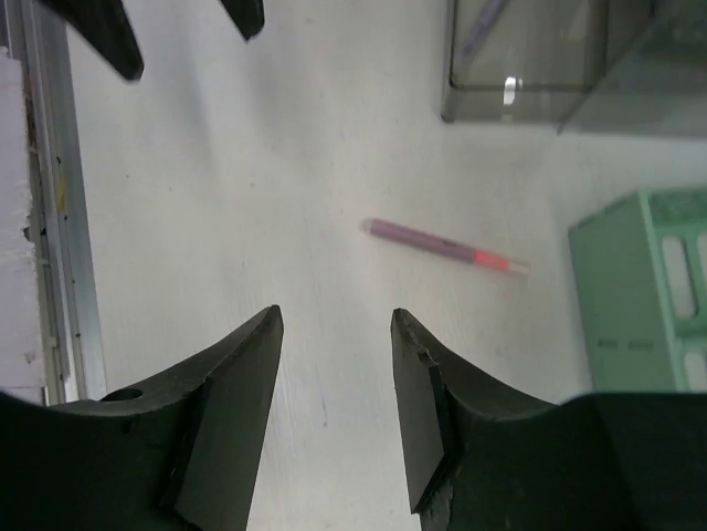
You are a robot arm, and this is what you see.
Prompt: Please report the left/right offset of the pink pen located at (383, 229) from the gripper.
Response: Centering the tool tip on the pink pen located at (383, 229) calls for a sideways translation of 27 millimetres right.

Prompt: How much distance separates the camera from the pink pen located at (383, 229)?
Response: The estimated depth of the pink pen located at (383, 229) from the camera is 314 millimetres.

